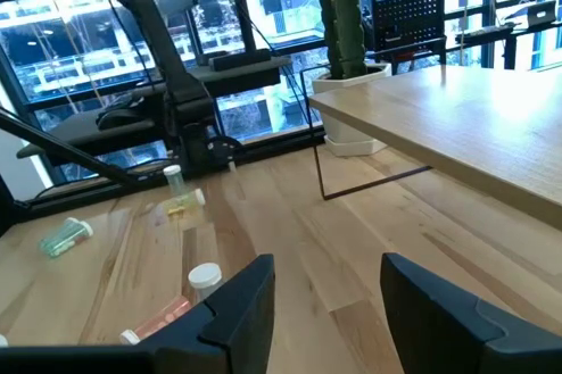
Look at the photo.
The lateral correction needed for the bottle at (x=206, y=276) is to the left.
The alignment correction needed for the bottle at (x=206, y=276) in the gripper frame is 0.09m to the left and 0.10m down.
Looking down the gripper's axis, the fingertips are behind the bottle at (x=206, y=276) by 0.16m.
